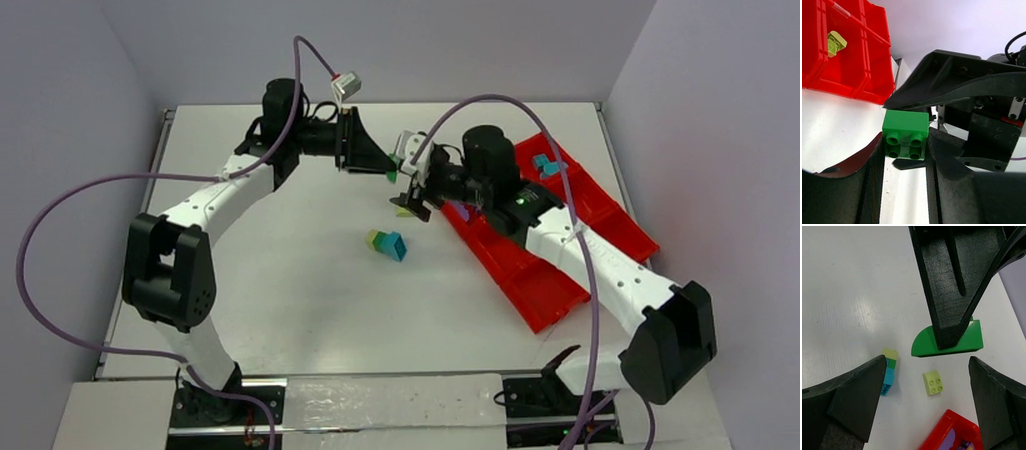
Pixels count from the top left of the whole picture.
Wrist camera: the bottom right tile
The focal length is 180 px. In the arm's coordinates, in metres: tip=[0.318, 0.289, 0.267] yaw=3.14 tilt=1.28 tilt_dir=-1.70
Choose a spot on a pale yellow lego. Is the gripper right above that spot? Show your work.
Pale yellow lego: at (933, 382)
Going straight down, the gripper lands at: (926, 359)
Offset right in the picture ~ 0.097 m
Offset up in the picture ~ 0.015 m, after correcting for the viewing angle (in raw pixels, the point is below the landing spot)
Picture right, in the arm's axes = (cos(yaw), sin(yaw)) = (cos(3.14), sin(3.14)) = (-1.000, 0.002)
Picture up, in the arm's axes = (-sin(yaw), cos(yaw)) = (-0.002, -1.000)
Move = offset right * picture right + offset up * picture up = 0.097 * (-1.000, 0.002) + 0.015 * (-0.002, -1.000) = (-0.097, -0.015) m
New position = tip + move = (0.318, 0.289) + (-0.097, -0.015) = (0.221, 0.274) m
Length of the move = sqrt((-0.097)**2 + (-0.015)**2) = 0.098 m
Lined up (within 0.02 m)? 0.098 >= 0.02, so no
